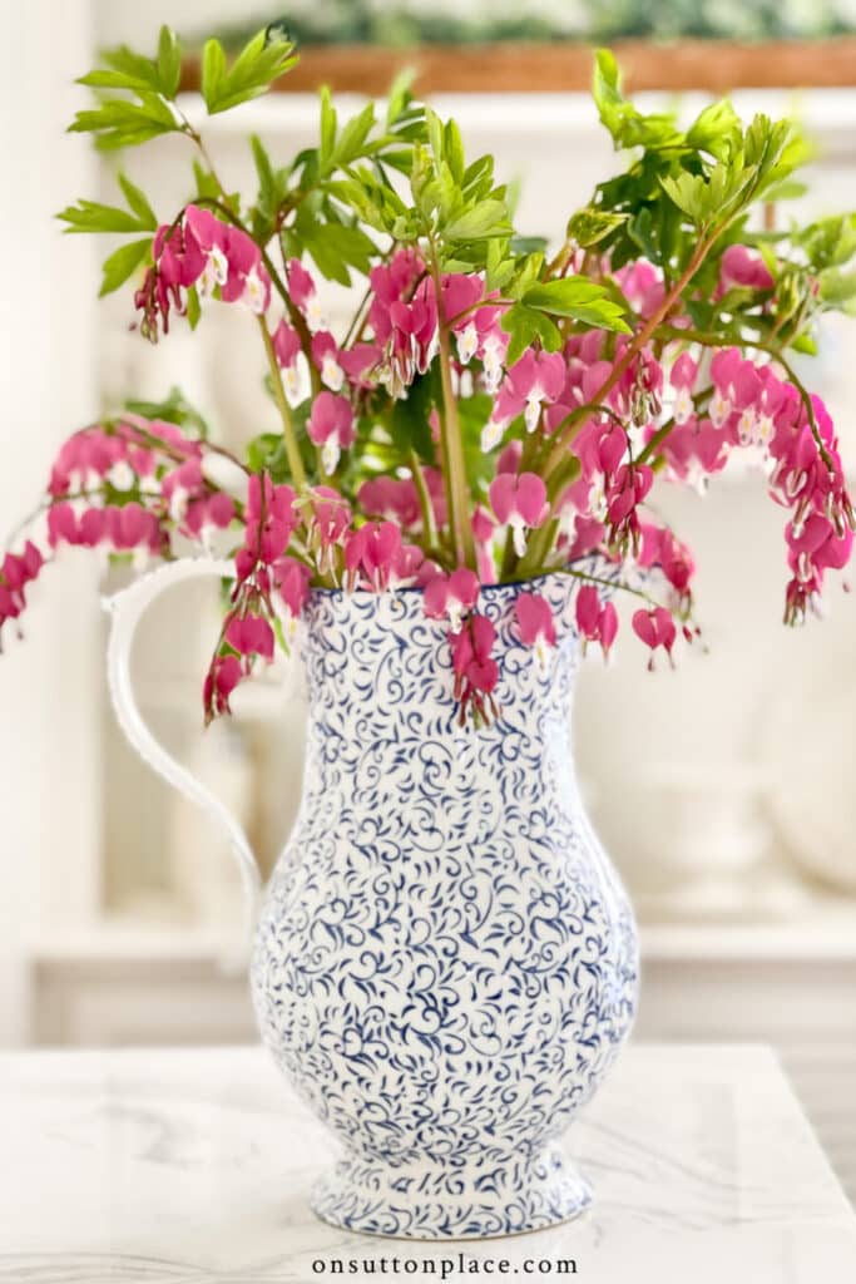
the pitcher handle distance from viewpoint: 1.055 metres.
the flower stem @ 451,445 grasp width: 0.008 metres.
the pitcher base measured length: 0.109 metres.
